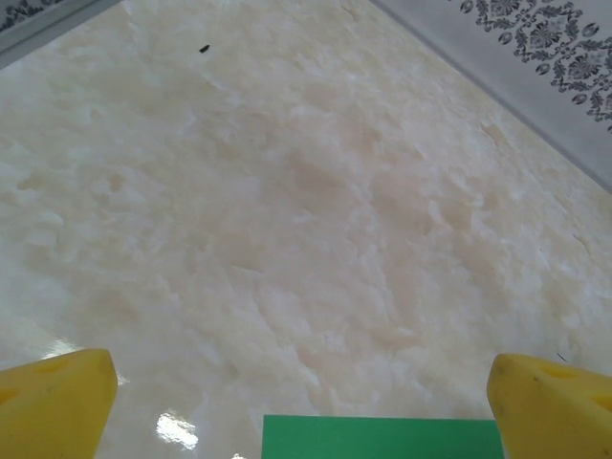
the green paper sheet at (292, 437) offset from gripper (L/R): 0.6 cm left
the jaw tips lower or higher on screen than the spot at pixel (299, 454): higher
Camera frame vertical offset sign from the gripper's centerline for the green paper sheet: down
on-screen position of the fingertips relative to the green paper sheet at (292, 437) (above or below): above
